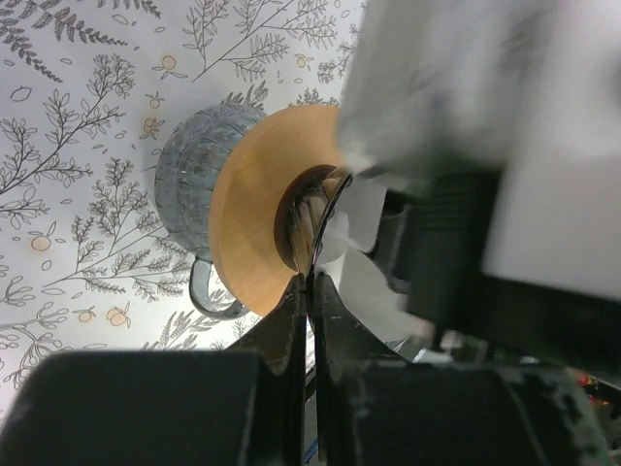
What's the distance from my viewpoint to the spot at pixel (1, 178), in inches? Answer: Somewhere near 7.9 inches.
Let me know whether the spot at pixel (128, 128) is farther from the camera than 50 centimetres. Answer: no
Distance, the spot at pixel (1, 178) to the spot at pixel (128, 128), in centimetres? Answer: About 7.2 centimetres apart.
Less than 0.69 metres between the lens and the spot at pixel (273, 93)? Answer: yes
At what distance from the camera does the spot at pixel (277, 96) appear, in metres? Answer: Approximately 0.298 metres.
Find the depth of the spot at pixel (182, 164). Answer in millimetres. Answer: It's roughly 257 millimetres from the lens.
